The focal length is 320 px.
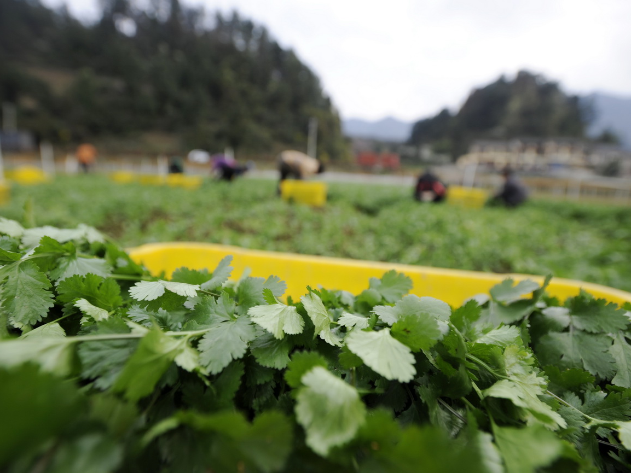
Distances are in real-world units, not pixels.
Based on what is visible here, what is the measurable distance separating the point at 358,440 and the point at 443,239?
12.9ft

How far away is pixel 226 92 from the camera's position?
5099 centimetres

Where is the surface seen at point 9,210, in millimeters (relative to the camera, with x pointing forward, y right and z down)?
(4081, -3855, -331)

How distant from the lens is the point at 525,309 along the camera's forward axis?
1103 mm

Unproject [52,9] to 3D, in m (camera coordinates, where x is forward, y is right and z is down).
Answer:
(56.77, -46.13, -39.92)

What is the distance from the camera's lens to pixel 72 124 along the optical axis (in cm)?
4399

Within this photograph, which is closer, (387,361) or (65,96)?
(387,361)

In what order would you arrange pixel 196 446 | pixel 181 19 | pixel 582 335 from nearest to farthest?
1. pixel 196 446
2. pixel 582 335
3. pixel 181 19

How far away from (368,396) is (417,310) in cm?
24

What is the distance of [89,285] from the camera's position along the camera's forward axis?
83 centimetres

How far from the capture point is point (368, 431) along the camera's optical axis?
0.51 metres

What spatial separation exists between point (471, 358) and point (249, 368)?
517mm

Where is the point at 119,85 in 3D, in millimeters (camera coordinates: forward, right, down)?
(50810, -30867, -23824)

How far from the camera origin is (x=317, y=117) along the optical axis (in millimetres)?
51817

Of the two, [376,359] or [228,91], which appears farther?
[228,91]

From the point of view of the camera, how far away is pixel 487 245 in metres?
3.92

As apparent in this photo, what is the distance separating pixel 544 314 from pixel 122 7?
76026mm

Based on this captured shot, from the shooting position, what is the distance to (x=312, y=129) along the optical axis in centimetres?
3526

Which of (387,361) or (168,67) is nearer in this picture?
(387,361)

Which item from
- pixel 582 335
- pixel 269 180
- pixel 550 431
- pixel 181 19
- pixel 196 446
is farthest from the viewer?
pixel 181 19

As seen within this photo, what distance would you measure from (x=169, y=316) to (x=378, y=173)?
41.9m

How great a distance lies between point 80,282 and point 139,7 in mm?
76499

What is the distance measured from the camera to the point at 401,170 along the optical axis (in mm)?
45836
